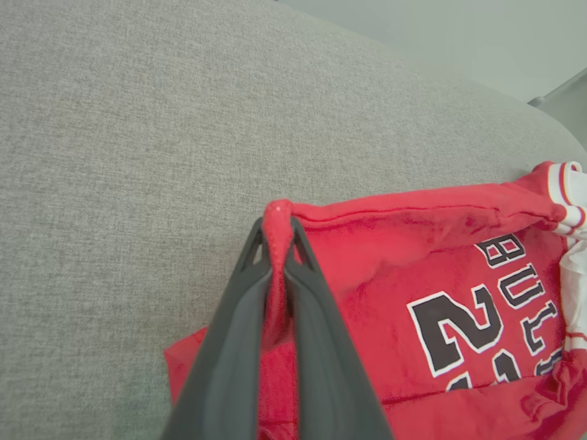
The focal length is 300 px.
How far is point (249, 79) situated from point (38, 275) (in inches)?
6.93

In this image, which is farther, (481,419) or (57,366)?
(481,419)

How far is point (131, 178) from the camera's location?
14.7cm

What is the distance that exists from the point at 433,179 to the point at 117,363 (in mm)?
249

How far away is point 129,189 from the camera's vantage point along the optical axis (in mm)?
144

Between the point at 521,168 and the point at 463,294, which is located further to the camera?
the point at 521,168

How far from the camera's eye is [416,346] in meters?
0.18

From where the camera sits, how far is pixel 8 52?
0.14m

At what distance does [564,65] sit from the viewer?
2.781 ft

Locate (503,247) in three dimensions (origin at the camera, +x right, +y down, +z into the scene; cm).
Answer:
(17.4, 2.3, 25.5)

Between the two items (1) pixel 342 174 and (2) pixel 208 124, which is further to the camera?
(1) pixel 342 174

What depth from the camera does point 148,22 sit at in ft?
0.64

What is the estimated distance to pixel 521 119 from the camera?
0.43 meters

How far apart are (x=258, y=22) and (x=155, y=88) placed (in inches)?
5.13

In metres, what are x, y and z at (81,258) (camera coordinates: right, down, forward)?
(-0.094, 0.017, 0.124)

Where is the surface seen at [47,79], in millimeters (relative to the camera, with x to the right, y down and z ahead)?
(-135, -78, 147)

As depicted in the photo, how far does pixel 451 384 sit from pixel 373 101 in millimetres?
221

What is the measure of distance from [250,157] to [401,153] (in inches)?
5.23

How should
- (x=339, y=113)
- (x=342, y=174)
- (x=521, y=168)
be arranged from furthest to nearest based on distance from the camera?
(x=521, y=168) → (x=339, y=113) → (x=342, y=174)

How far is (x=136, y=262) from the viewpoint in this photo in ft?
0.44

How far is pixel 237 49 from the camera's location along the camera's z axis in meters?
0.22

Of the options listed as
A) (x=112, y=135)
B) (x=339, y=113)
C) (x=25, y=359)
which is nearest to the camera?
(x=25, y=359)

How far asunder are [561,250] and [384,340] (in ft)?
0.80
